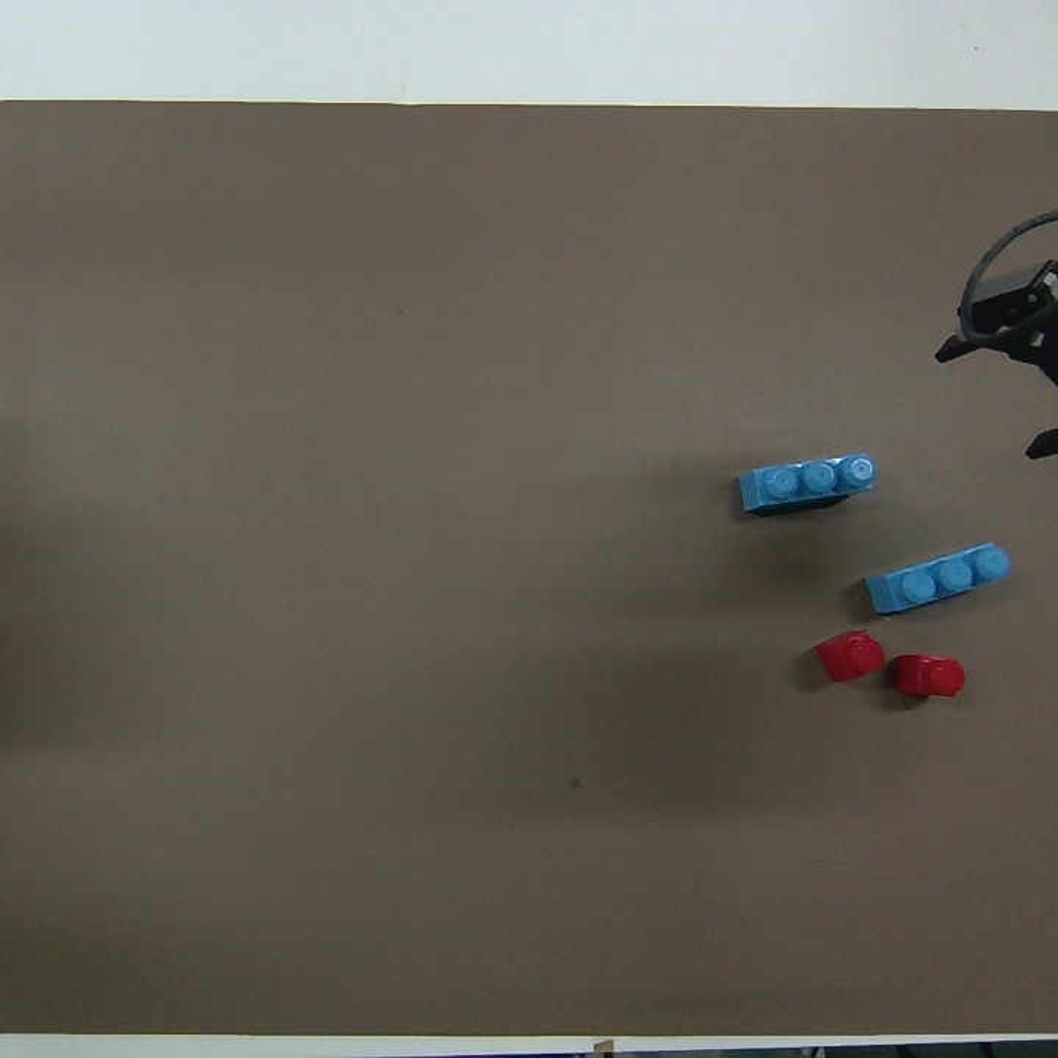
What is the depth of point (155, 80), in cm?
90.4
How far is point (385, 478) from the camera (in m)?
0.864
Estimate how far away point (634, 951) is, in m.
0.817
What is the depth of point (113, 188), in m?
0.891
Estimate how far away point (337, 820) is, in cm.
83.1
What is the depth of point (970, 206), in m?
0.888
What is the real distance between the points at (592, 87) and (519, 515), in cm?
39.5
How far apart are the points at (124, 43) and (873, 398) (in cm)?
73.7
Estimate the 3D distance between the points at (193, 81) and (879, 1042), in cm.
99.8
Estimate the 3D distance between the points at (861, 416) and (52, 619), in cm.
71.5
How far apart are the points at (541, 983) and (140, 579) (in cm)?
46.8
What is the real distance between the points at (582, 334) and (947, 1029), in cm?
64.2
